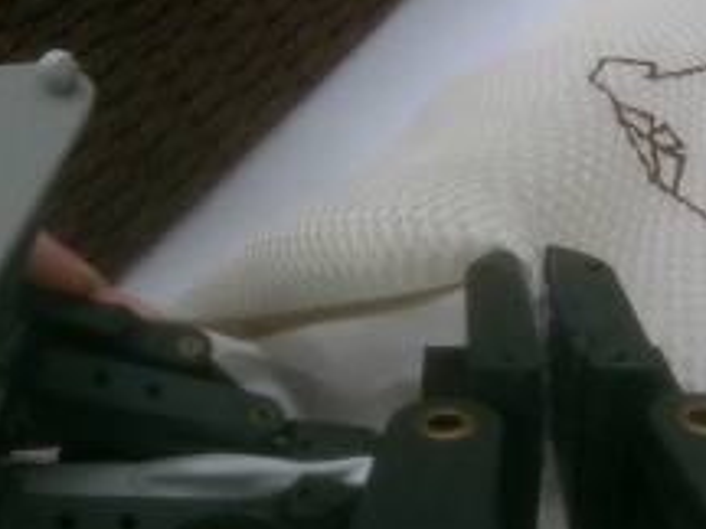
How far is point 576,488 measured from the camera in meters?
0.08

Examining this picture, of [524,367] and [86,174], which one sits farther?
[86,174]

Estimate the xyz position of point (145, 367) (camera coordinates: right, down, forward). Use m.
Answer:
(-0.043, 0.022, 0.158)

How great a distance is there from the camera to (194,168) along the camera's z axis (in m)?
0.32

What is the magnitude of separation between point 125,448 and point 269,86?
20.5 cm

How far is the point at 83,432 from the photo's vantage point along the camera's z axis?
15.6 cm

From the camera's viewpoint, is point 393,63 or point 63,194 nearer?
point 63,194

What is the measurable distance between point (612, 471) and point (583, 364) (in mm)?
12

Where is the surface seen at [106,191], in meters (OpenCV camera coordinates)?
(-0.093, -0.028, 0.291)

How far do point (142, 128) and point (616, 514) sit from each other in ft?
0.83

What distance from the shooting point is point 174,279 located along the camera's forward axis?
309 mm

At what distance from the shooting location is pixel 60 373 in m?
0.15

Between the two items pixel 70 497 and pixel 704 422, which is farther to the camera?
pixel 70 497

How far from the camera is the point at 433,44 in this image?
344mm

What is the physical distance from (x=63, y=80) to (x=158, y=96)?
0.19m

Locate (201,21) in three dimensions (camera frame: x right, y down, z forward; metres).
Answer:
(-0.056, -0.093, 0.282)

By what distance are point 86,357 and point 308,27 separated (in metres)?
0.21

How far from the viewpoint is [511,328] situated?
86 mm

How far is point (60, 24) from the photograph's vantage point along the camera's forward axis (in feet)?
0.80

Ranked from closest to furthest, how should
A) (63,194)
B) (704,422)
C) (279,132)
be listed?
(704,422)
(63,194)
(279,132)

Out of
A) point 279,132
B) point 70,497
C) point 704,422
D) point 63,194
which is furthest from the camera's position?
point 279,132

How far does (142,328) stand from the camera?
0.17 metres

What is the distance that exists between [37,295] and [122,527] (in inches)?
2.14
